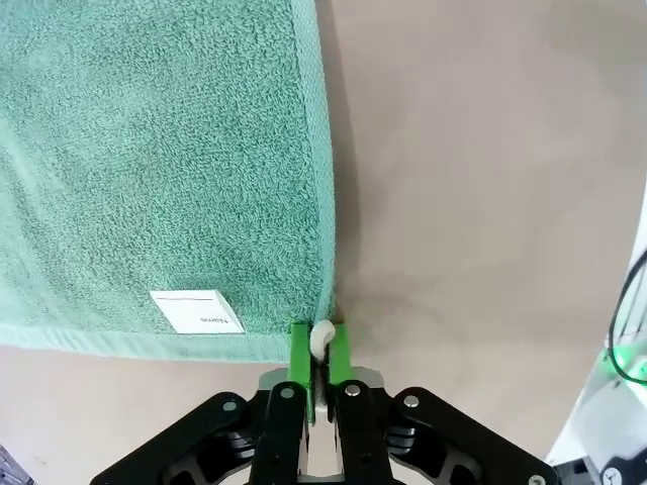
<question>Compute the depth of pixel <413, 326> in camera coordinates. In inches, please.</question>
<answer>5.9 inches</answer>
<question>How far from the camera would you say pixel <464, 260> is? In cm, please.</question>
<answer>13.4 centimeters</answer>
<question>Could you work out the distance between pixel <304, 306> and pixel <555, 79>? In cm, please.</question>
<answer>13.1 centimeters</answer>
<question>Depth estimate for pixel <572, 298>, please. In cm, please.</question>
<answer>13.8 centimeters</answer>
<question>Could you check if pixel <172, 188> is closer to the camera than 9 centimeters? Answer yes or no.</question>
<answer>no</answer>
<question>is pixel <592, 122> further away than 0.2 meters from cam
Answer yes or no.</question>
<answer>no</answer>
